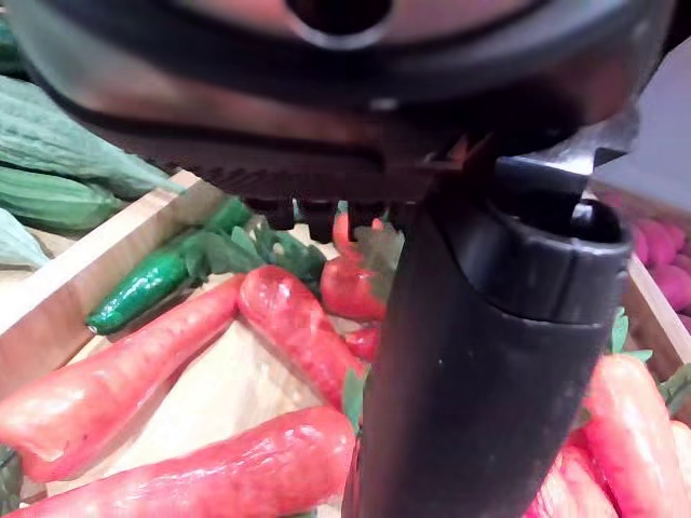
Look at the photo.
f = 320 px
measured depth of the spot at (271, 314) (cm): 18.5
direct distance the spot at (325, 391)–the spot at (271, 314) (cm): 5.2
farther one between the spot at (626, 142) and the spot at (148, 385): spot at (148, 385)
the spot at (65, 186) camera distance (cm): 21.2
which nearer the spot at (190, 65) vs the spot at (265, 417): spot at (190, 65)
